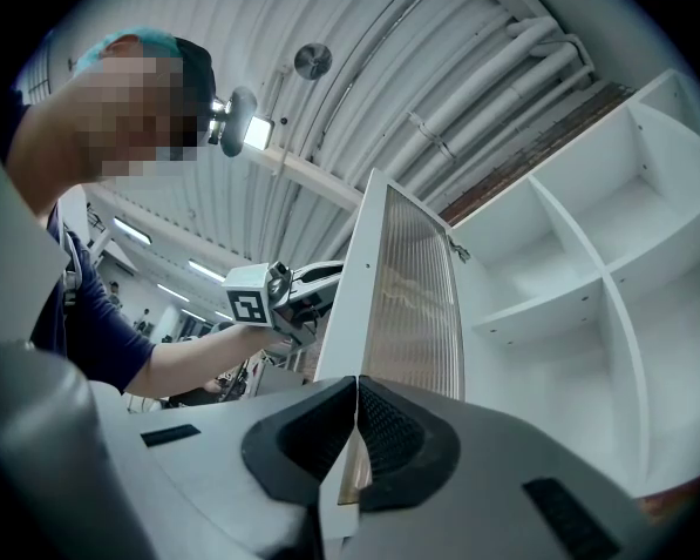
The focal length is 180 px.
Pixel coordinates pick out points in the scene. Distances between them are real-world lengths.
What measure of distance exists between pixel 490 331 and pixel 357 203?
1.330 m

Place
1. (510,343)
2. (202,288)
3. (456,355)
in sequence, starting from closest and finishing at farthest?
(456,355) → (510,343) → (202,288)

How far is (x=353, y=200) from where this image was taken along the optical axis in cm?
139.5

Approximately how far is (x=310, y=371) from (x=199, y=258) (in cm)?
268.5

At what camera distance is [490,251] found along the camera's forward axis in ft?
1.674

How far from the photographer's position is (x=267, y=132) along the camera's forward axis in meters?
0.855

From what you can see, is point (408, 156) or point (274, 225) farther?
point (274, 225)

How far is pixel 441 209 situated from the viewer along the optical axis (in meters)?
1.103

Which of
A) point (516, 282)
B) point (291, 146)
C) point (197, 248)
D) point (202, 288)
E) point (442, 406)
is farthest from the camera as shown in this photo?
point (202, 288)

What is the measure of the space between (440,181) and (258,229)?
2134 millimetres

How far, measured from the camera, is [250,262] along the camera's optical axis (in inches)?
109.87

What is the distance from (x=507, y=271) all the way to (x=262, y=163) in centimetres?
165.1

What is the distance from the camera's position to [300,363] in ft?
8.370

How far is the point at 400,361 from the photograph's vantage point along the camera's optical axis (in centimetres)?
19.4

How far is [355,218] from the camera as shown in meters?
1.284

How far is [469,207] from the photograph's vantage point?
86.9 cm

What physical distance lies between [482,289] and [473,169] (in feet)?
2.832

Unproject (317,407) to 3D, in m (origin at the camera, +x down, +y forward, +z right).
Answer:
(0.060, 0.072, -0.016)

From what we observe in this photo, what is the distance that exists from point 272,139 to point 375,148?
0.849 metres

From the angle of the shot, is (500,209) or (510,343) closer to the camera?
(510,343)

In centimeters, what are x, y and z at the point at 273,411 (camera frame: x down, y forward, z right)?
(5.7, 6.3, -3.4)

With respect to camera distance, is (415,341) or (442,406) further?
(415,341)

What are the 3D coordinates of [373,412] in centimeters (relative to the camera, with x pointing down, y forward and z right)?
(7.5, 8.5, 1.3)
